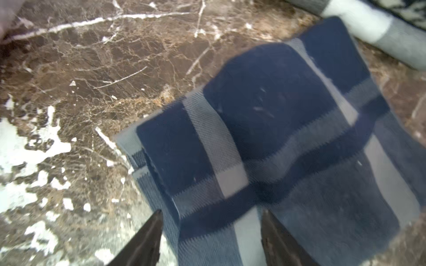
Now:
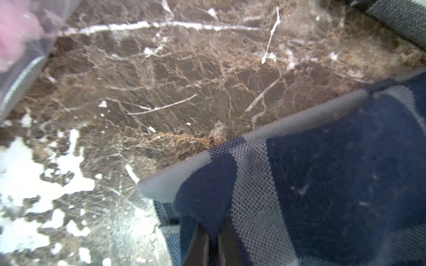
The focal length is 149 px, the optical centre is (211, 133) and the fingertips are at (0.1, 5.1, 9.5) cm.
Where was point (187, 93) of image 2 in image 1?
[139, 66]
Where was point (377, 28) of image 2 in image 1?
[277, 2]
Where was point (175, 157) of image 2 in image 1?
[135, 116]
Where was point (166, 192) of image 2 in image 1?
[134, 142]
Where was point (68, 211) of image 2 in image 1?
[51, 171]
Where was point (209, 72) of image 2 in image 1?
[155, 49]
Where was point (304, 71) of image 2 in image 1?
[228, 39]
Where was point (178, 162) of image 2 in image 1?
[138, 120]
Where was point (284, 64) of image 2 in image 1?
[211, 36]
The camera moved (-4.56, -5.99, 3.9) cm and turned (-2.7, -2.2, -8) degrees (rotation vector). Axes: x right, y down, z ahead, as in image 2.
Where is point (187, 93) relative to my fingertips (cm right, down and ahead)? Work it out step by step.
Match in image 1: (139, 66)
Lens distortion: small, but non-square pixels can throw off triangulation
Depth ≈ 14.1 cm
Right of the camera ≈ -2.2 cm
Down from the camera ≈ -3.6 cm
From the fingertips = (right, down, depth) - fingertips = (-2.2, -3.6, 14.1) - (0.1, 5.1, 9.5) = (-2.3, -8.7, 4.6) cm
Between the fingers? no
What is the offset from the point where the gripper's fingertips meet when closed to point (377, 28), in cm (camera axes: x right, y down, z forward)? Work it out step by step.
Match in image 1: (277, 2)
Lens distortion: small
Without the rotation = (277, 2) rotated by (2.7, 2.2, 8) degrees = (306, -2)
Disparity in x = 306 - 377 = -71 px
Pixels from centre = 306 - 211 = 95 px
Depth = (focal length · move right - pixels from centre · move ahead) / disparity = (149 · (-4.56) - 95 · 3.9) / (-71) = (-679.44 - 370.5) / (-71) = -1049.94 / (-71) = 14.8 cm
Right of the camera ≈ 16.5 cm
Down from the camera ≈ -9.8 cm
From the fingertips = (right, down, depth) - fingertips = (16.5, -9.8, 14.8) - (0.1, 5.1, 9.5) = (16.4, -14.9, 5.3) cm
Between the fingers? no
